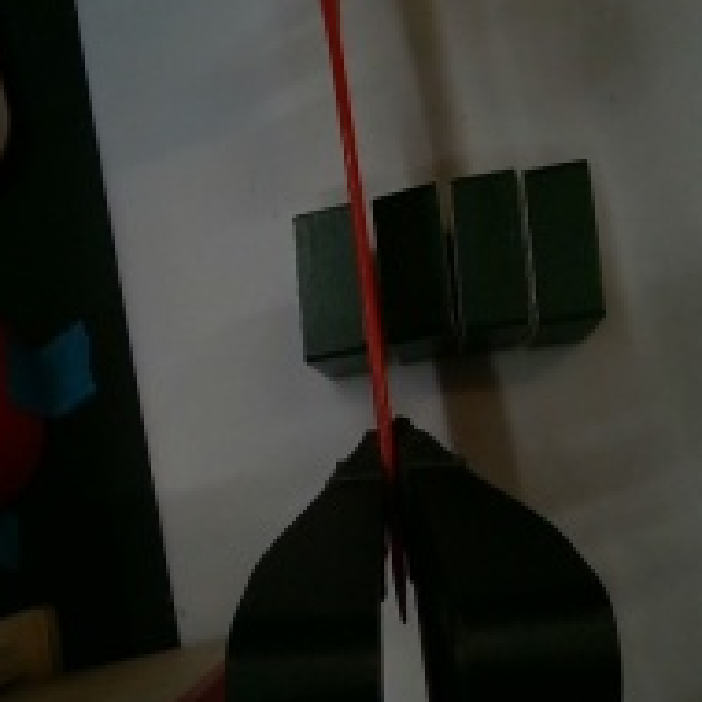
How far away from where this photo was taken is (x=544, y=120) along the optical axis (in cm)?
19.4

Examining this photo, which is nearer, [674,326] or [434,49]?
[674,326]

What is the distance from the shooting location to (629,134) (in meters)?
0.188

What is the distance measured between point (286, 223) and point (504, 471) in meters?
0.099

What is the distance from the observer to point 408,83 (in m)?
0.206

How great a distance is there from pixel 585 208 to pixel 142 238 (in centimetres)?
15.5

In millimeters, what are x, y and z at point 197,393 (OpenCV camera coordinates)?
(-54, 11, 205)

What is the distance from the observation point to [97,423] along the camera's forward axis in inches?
8.28

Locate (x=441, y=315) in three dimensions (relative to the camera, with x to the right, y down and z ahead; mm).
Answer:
(26, -7, 160)

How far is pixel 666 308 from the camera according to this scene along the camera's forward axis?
0.583 ft

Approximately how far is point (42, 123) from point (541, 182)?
0.195 metres

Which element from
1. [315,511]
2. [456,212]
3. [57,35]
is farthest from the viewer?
[57,35]

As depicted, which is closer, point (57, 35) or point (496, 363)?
point (496, 363)

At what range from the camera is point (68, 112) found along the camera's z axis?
9.14 inches

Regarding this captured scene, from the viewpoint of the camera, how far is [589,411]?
7.01 inches

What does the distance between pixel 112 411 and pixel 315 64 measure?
12.1 cm

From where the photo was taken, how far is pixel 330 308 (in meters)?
0.163

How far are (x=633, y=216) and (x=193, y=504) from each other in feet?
0.542

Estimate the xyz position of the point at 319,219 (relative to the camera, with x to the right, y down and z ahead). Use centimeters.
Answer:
(-0.9, -2.8, 16.7)

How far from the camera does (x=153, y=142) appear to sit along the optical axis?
221mm

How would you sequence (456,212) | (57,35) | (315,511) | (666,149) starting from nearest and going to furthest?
1. (315,511)
2. (456,212)
3. (666,149)
4. (57,35)

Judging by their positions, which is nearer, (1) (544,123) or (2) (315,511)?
(2) (315,511)

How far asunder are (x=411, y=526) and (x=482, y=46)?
14.5 centimetres
